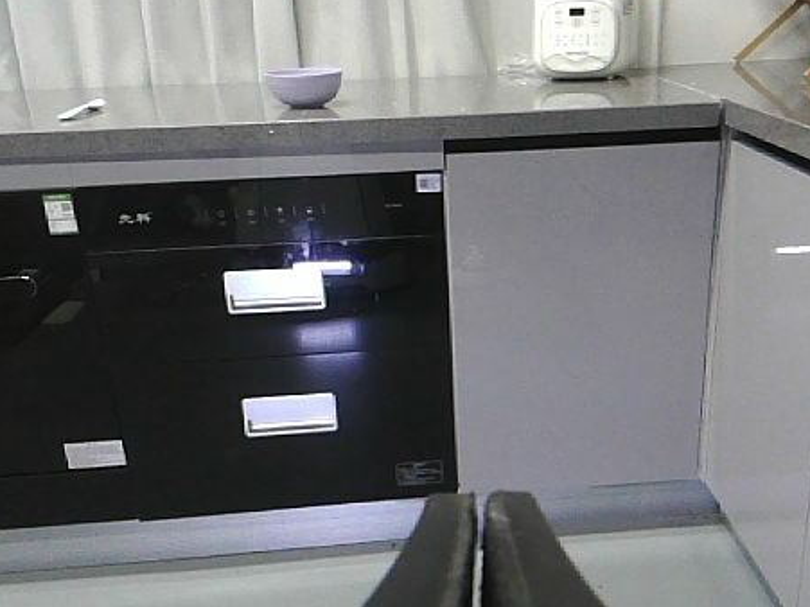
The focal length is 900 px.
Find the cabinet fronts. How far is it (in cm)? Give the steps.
Position in the image: (573, 311)
Edges: (451, 315), (706, 315)
Size in pixels = 706 - 451 = 255 px
True size: about 45.0 cm
Depth = focal length * true size / size in pixels = 900 * 45.0 / 255 = 158.8 cm
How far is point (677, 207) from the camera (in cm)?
150.4
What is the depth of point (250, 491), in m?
1.660
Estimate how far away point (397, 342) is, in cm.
156.8
